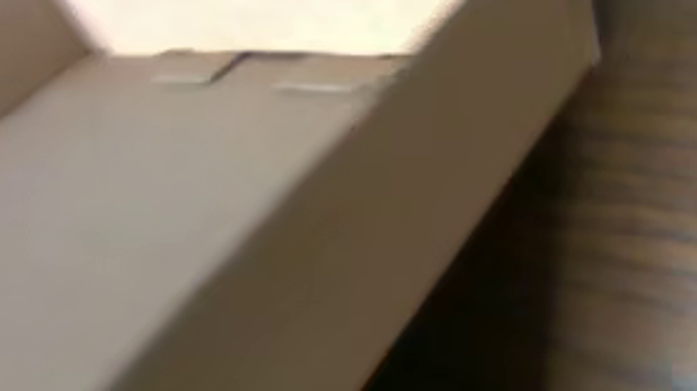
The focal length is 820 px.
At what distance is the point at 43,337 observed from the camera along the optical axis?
0.579 ft

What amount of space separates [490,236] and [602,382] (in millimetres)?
45

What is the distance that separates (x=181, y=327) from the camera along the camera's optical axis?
10.8cm

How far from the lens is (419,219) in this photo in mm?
142

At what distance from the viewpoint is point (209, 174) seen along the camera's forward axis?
0.203 m

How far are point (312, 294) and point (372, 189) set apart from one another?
0.020 m

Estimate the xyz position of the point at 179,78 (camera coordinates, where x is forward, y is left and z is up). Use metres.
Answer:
(0.254, 0.048, 0.034)

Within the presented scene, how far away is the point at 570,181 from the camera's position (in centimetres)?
18.6

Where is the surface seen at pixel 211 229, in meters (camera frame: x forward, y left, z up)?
(0.184, 0.028, -0.008)

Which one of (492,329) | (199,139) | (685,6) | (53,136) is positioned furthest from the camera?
(53,136)

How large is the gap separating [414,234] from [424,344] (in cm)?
7.6

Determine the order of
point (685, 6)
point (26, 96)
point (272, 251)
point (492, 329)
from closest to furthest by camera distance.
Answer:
point (272, 251), point (685, 6), point (492, 329), point (26, 96)

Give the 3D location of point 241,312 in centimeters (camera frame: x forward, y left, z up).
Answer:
(11.4, 1.4, -1.6)

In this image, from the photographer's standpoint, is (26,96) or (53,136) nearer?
(53,136)

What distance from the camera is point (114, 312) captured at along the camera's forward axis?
0.570 feet

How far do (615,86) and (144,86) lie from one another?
14.4 cm

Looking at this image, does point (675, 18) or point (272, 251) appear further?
point (675, 18)

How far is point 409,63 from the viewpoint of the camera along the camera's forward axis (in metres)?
0.135

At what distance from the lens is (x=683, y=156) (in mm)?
168

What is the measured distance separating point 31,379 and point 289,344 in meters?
0.069

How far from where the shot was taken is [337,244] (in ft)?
0.415

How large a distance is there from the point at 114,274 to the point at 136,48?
0.390 ft

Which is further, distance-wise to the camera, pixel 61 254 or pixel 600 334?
pixel 61 254
